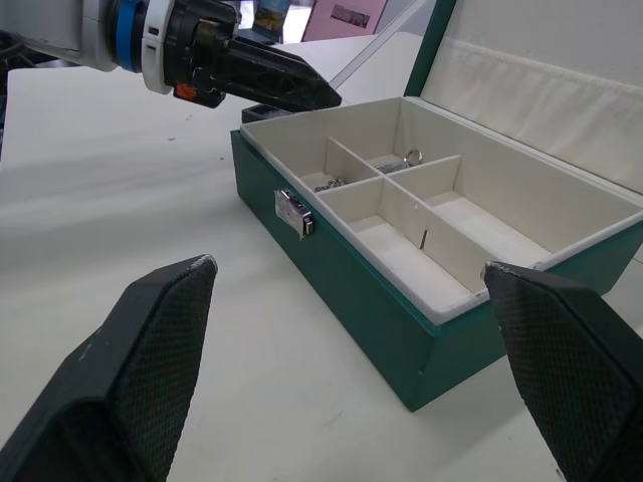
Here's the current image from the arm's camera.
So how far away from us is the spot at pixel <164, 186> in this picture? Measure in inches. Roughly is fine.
The camera sees the spot at pixel <164, 186> at a depth of 13 inches.
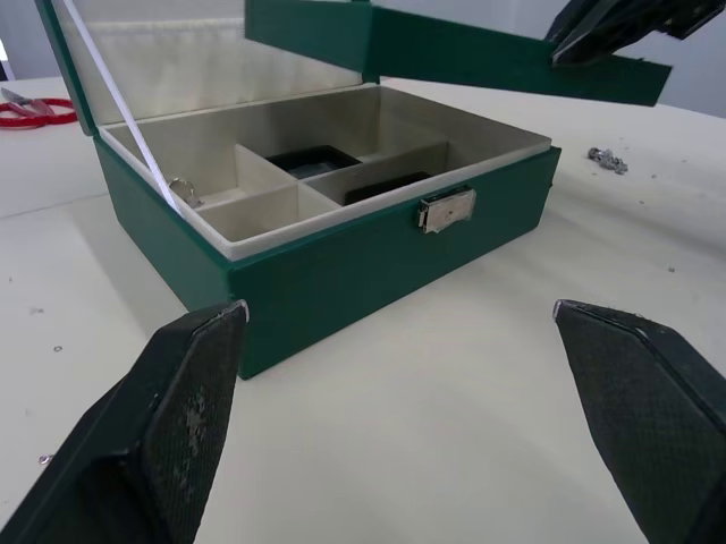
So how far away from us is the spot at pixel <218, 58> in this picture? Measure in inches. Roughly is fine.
The camera sees the spot at pixel <218, 58> at a depth of 12 inches.
